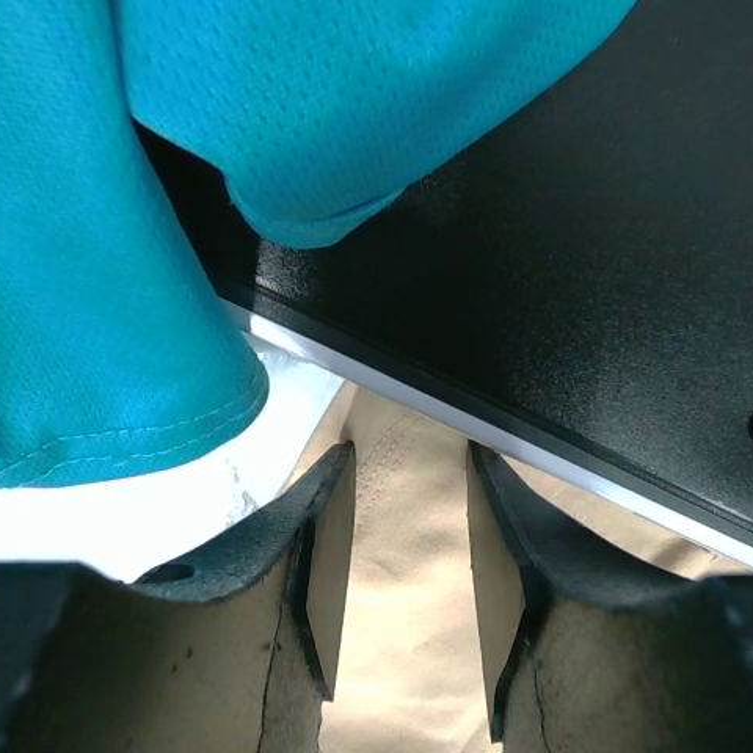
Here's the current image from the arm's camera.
Q: Starting at the middle of the photo, does the path to the teal cloth at pixel (77,356) head towards or away from the right border?
A: Away from.
Q: To tow the teal cloth at pixel (77,356) toward the nearer side edge of the picture, do you pull it left?
A: Yes.
